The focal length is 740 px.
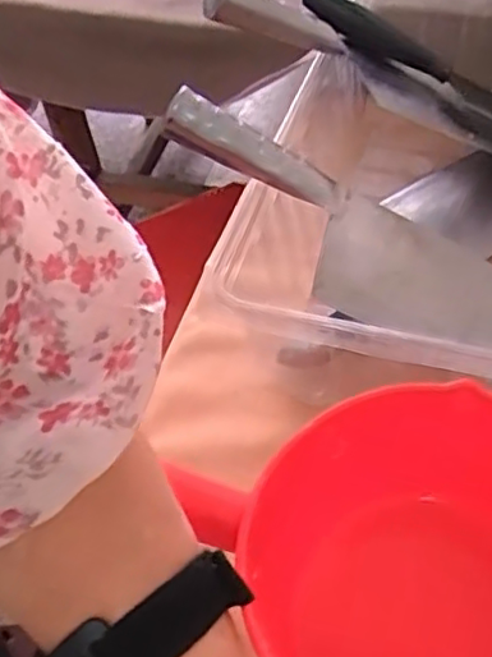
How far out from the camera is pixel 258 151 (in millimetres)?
437

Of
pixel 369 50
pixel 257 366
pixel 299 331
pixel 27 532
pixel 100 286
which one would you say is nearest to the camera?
pixel 27 532

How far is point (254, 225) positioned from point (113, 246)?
0.207 meters

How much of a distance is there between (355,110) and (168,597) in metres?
0.459

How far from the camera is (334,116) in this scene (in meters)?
0.598

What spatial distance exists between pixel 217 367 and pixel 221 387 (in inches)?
0.58

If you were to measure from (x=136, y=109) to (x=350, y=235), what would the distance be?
516mm

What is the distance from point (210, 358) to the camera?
51.2 cm

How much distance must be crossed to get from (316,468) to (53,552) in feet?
0.592

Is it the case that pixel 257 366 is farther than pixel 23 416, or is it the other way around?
pixel 257 366

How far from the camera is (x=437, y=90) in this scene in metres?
0.578

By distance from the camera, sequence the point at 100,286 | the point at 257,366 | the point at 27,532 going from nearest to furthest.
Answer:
1. the point at 27,532
2. the point at 100,286
3. the point at 257,366

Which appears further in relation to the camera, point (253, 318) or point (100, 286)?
point (253, 318)

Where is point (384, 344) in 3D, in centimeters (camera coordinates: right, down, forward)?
(7.0, 0.8, 37.4)

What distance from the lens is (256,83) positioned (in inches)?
30.33

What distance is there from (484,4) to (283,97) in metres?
0.225

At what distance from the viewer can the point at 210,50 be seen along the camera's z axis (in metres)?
0.803

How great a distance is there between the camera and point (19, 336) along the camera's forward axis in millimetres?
232

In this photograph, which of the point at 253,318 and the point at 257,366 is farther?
the point at 257,366

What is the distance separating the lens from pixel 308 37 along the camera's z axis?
531 millimetres

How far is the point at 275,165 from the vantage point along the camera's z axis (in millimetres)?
444

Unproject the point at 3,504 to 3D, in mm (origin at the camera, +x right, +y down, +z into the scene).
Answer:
(-69, 51, 219)

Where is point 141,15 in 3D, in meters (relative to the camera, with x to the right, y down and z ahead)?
(-0.114, -0.345, 0.847)
